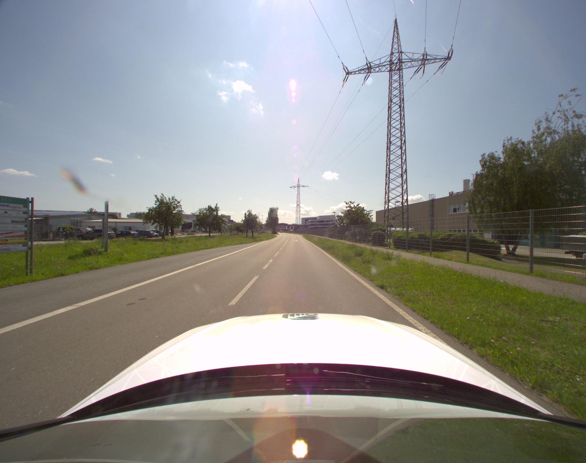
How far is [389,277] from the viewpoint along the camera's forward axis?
671cm

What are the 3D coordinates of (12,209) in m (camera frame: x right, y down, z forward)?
(-9.33, -0.66, 7.19)

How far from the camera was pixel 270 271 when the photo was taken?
835 cm

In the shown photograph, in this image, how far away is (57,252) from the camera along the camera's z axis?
12.0 meters

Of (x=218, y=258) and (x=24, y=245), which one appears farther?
(x=218, y=258)

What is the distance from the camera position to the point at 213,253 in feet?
53.3

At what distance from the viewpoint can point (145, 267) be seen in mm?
10060

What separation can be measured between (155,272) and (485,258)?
53.4ft

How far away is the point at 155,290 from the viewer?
19.2 ft

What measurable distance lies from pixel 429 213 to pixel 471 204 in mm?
41128

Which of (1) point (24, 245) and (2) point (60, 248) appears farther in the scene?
(2) point (60, 248)

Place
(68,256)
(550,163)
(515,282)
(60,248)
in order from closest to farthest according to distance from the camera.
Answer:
1. (515,282)
2. (68,256)
3. (60,248)
4. (550,163)

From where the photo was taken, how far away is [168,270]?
8.89 meters

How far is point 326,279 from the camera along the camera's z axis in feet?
22.3

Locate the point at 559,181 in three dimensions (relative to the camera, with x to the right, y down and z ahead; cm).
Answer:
(1833, -335, 1529)

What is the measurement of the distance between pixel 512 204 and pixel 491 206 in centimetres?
123

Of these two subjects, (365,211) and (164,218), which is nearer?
(164,218)

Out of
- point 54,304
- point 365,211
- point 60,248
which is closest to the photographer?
point 54,304

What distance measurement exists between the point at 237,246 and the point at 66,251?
13428 millimetres

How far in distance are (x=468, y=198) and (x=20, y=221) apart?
2877 cm

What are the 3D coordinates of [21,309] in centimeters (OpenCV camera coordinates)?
(-569, 161, 452)

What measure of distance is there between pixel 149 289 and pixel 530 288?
9392mm

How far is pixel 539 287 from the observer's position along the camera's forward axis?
16.2ft
